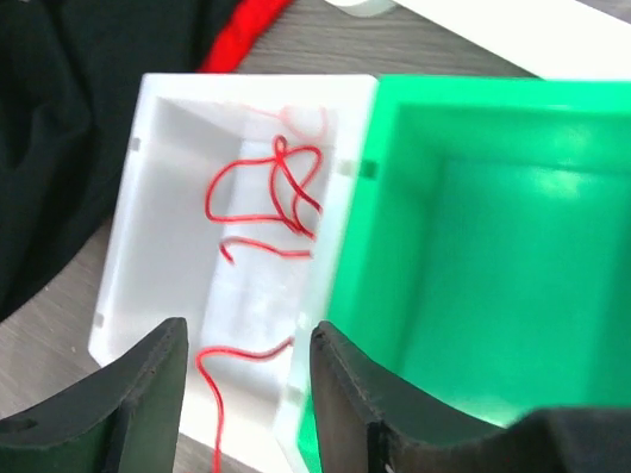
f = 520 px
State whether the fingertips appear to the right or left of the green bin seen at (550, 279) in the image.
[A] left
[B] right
[A] left

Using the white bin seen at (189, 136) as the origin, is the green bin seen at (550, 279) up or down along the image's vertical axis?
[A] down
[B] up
[A] down

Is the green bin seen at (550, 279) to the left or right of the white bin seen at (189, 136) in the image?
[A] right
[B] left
[A] right

